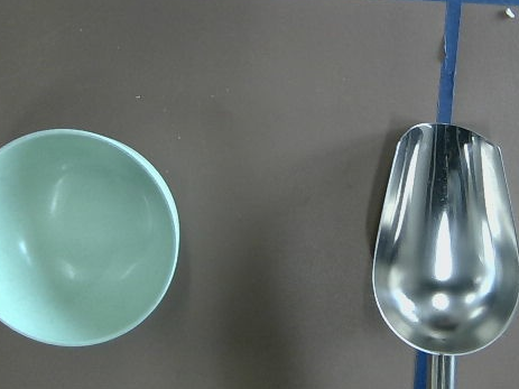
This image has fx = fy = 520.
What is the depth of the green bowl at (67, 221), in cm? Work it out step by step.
True size ≈ 14.0 cm
Edges: (68, 129), (68, 345)
Size in the image = 345 - 129 = 216 px
Distance from the camera = focal length * true size / size in the image = 520 * 14.0 / 216 = 33.7 cm
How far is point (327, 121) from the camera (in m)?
0.364
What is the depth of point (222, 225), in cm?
37.2
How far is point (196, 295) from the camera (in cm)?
37.6
